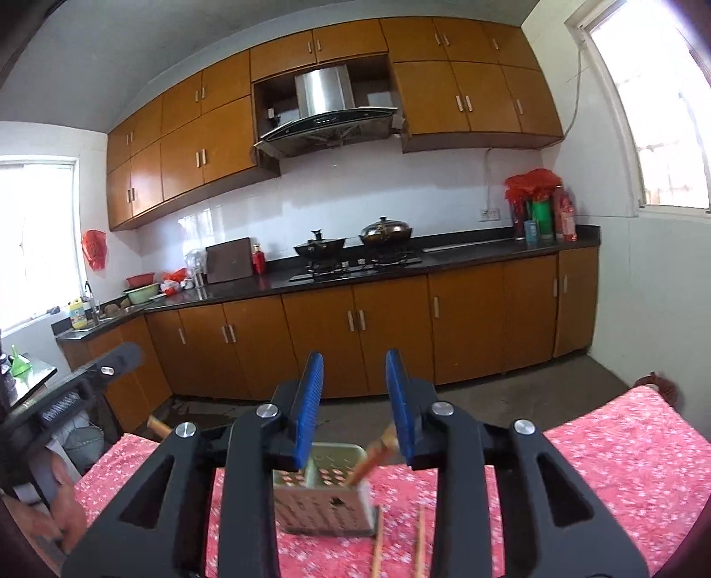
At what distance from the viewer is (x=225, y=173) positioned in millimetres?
1391

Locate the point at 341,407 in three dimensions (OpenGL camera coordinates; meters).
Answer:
(-0.072, -0.662, -1.428)

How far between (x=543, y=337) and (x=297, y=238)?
164.6cm

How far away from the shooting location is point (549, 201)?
1343 mm

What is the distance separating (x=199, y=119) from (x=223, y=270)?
42.75 inches

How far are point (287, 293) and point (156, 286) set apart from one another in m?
1.381

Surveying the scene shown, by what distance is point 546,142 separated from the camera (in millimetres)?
1296

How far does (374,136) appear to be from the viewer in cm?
154.4

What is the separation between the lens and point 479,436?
0.065 m

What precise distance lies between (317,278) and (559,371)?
1498 millimetres

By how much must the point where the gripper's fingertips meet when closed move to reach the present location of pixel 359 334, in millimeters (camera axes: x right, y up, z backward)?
(23, -184, -1202)

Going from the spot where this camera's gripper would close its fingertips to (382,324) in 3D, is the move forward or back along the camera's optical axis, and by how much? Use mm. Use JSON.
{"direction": "forward", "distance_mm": 1182}

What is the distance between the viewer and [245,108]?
129.2cm

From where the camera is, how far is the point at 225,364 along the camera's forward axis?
144.7cm

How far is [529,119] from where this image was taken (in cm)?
116.1

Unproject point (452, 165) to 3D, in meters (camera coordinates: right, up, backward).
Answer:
(0.644, 0.813, -1.599)

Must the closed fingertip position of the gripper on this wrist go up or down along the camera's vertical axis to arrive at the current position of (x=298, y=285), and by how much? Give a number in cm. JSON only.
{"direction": "up", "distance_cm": 5.2}

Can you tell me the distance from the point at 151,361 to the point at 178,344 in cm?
30.2

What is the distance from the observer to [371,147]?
162.5 centimetres

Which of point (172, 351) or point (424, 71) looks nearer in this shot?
point (424, 71)

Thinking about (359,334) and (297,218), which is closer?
(359,334)

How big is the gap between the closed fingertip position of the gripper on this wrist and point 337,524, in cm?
25.5

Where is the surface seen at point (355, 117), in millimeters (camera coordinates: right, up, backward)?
(2, 882, -1217)

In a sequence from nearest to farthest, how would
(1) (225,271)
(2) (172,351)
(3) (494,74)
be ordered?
(3) (494,74), (2) (172,351), (1) (225,271)

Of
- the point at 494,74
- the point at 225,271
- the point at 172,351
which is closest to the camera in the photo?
the point at 494,74

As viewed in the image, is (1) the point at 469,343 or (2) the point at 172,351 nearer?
(1) the point at 469,343

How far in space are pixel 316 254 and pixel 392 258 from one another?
40.5 cm
